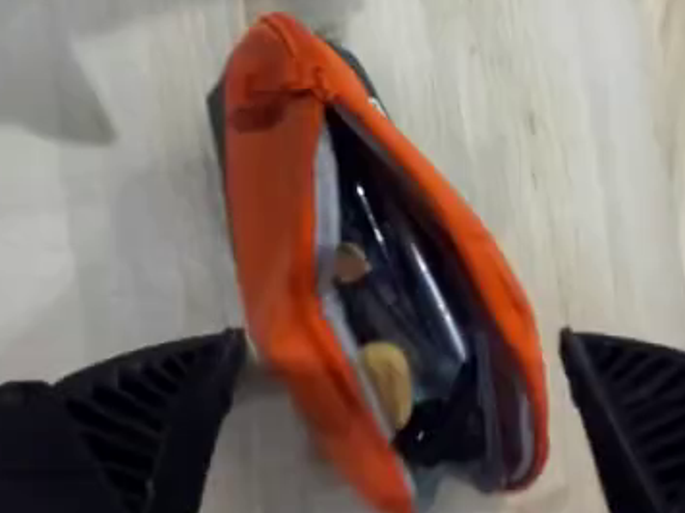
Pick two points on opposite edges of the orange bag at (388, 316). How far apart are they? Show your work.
Actual size ≈ 21.8 cm
Opposite edges: (225, 72), (504, 489)
Apparent size = √((504 − 225)² + (489 − 72)²) = 502 px
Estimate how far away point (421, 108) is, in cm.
37.4
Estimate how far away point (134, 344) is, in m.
0.332
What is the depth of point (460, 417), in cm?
31.8
